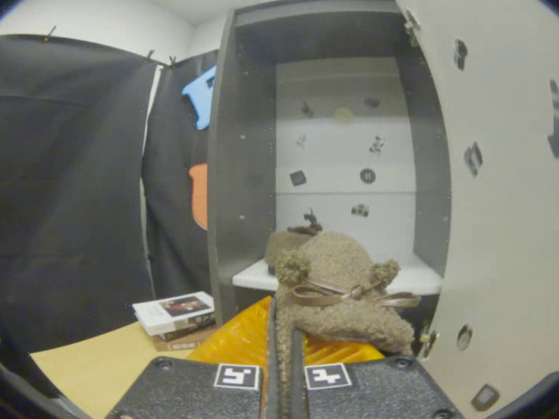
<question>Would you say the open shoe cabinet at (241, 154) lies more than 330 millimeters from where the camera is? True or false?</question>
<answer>true</answer>
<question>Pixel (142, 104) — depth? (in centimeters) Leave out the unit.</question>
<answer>98.4</answer>
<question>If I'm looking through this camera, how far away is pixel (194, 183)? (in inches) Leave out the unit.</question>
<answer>38.0</answer>
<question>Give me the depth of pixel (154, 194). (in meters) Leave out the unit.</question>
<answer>1.009</answer>
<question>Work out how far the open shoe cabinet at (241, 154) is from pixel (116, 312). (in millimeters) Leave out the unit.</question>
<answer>1043</answer>
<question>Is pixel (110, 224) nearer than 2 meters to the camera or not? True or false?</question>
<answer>true</answer>
